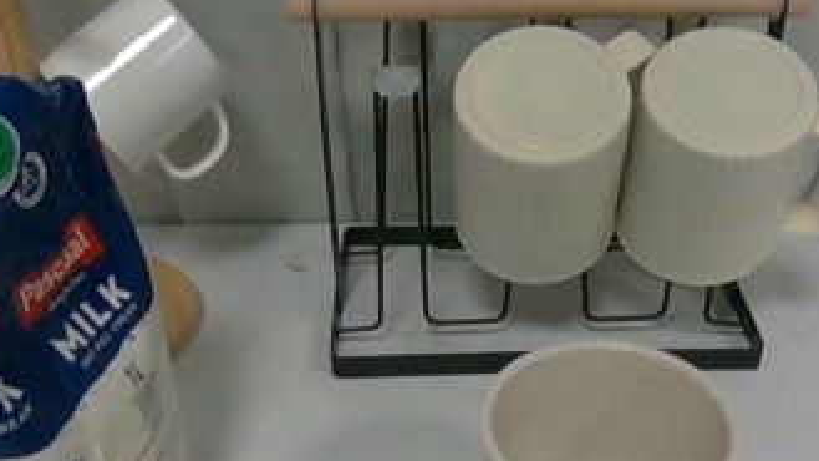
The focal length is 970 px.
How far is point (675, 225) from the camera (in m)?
0.45
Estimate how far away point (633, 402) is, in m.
0.40
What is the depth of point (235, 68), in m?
0.50
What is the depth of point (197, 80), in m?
0.49
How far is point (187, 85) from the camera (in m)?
0.49
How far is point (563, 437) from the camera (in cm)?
40.6
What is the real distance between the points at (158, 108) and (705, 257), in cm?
27.2
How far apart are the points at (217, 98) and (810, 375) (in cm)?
33.2
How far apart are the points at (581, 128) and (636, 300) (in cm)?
16.3
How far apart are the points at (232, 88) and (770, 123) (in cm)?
26.4
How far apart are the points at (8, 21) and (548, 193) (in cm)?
25.2
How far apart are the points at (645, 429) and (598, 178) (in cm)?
10.9
